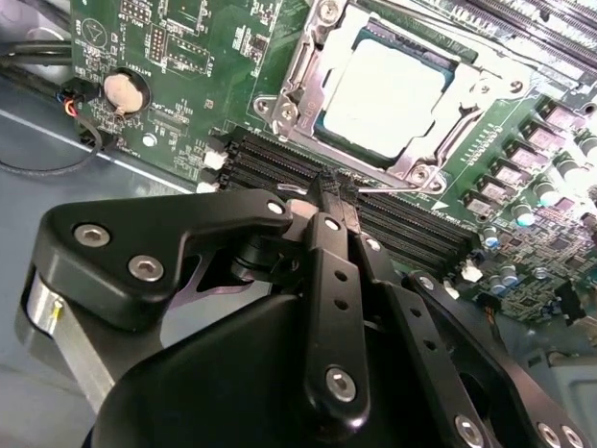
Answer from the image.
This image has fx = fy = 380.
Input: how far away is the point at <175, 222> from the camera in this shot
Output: ~8.6 centimetres.
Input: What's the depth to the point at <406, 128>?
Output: ~16.8 centimetres.
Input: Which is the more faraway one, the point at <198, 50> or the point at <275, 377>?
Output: The point at <198, 50>.
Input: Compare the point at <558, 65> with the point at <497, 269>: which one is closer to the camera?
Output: The point at <558, 65>.
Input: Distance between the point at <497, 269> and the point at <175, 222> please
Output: ~19.6 centimetres.
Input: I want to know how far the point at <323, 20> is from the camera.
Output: ~14.8 centimetres.
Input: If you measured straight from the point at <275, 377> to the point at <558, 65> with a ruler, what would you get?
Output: ~15.9 centimetres.
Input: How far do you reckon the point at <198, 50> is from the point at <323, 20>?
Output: ~6.0 centimetres.
